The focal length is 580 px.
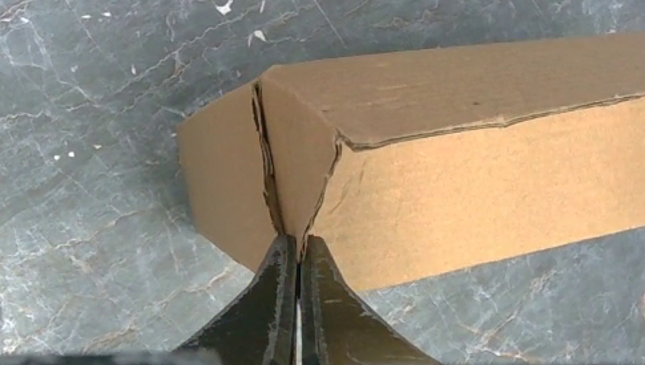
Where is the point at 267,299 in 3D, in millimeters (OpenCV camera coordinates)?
(-10, 20, 100)

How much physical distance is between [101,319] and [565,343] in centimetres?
32.0

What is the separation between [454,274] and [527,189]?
226 mm

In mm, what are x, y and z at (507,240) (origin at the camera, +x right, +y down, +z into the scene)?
(55, 17, 173)

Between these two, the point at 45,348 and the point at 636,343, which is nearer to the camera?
the point at 45,348

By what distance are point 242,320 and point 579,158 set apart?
0.122 m

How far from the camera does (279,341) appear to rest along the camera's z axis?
8.2 centimetres

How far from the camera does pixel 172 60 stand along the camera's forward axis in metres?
0.316

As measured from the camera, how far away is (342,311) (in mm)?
94

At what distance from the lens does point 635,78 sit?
0.179m

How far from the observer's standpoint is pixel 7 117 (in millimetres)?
284

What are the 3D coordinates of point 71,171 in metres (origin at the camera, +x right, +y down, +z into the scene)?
(-0.131, -0.006, 0.296)

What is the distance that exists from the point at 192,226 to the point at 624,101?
0.226m

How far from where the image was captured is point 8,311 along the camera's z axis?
11.19 inches

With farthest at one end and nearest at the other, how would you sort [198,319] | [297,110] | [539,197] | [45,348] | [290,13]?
1. [290,13]
2. [198,319]
3. [45,348]
4. [539,197]
5. [297,110]

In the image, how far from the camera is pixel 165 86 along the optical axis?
31.4cm

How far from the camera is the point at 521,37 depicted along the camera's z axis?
16.04 inches

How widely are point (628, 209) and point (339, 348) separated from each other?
14.3 centimetres

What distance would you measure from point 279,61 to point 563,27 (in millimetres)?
221

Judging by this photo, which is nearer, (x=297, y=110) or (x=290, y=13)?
(x=297, y=110)

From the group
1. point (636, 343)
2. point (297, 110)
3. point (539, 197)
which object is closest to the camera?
point (297, 110)

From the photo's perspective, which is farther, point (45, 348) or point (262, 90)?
point (45, 348)

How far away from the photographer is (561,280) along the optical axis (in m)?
0.420
